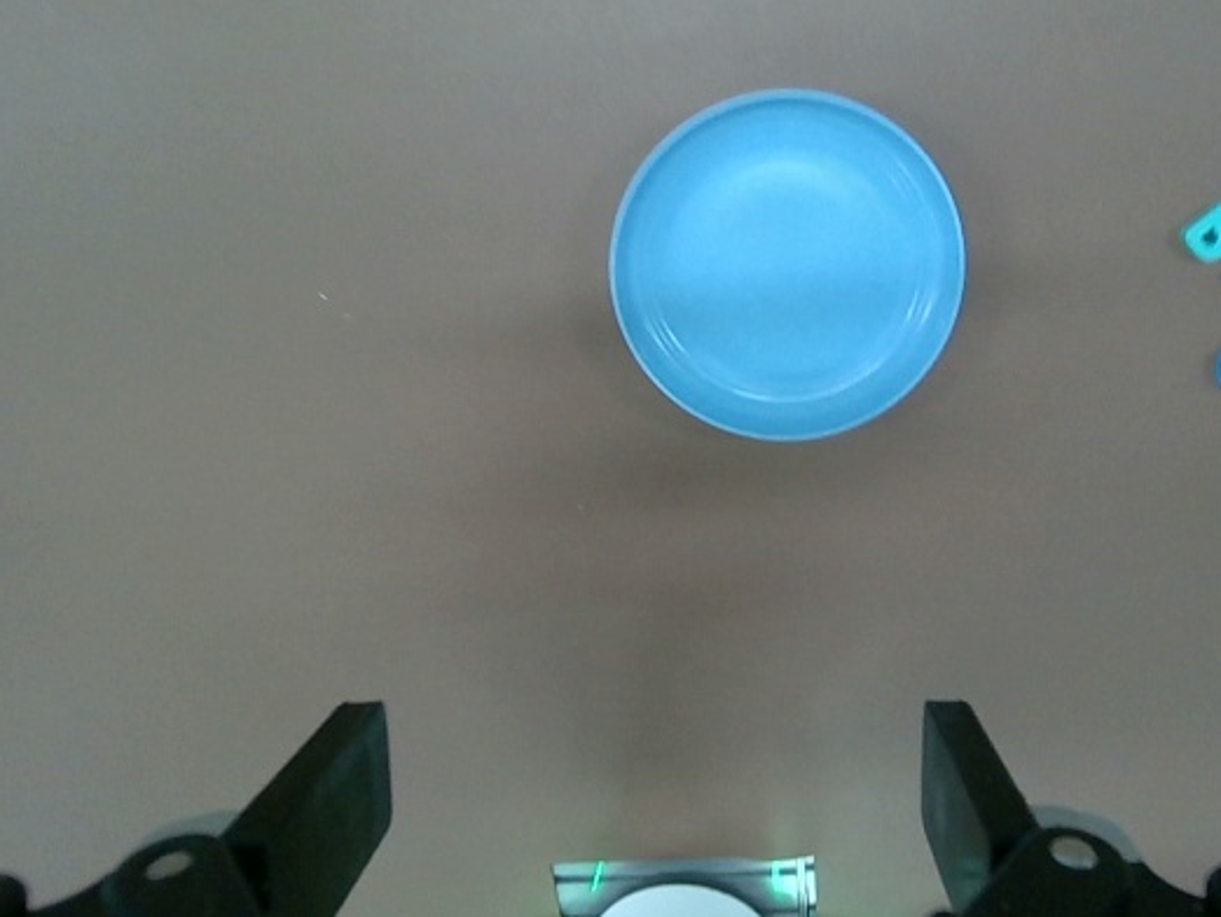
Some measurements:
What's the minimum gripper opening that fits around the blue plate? To fit around the blue plate, the fingers should spread 19.6cm.
